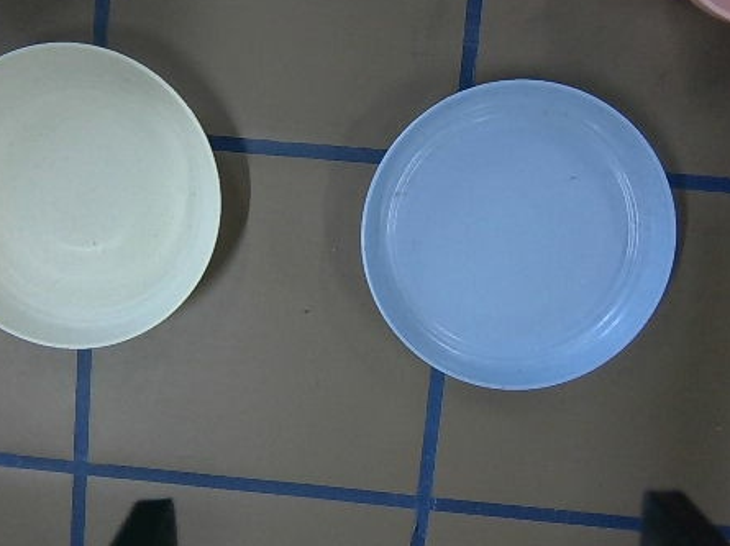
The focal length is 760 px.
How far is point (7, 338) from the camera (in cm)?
53.4
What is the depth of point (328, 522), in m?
0.543
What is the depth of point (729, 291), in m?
0.510
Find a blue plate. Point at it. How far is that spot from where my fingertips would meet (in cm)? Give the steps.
Where the fingertips would meet: pixel (405, 517), depth ~ 16.0 cm
Blue plate: pixel (520, 213), depth ~ 50.8 cm
Ahead = object depth - fingertip depth = 50.8 - 16.0 = 34.8 cm
Right of the fingertips ~ 10.1 cm
Down from the fingertips ~ -7.2 cm
Straight-line distance = sqrt(ahead**2 + right**2 + down**2) = sqrt(34.8**2 + 10.1**2 + (-7.2)**2) = 36.9 cm
